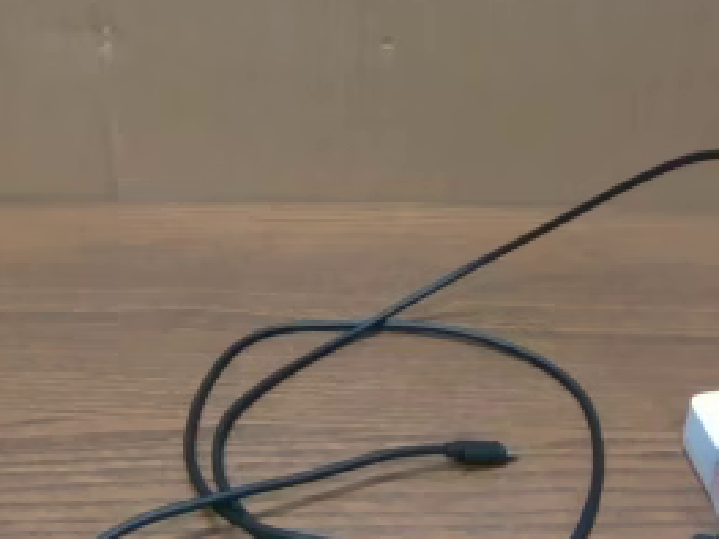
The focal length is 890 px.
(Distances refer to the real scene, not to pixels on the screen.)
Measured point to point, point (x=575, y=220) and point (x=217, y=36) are 27.5 cm apart.
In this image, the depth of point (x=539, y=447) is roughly 40.5 cm.
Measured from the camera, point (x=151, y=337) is 47.4 cm away.
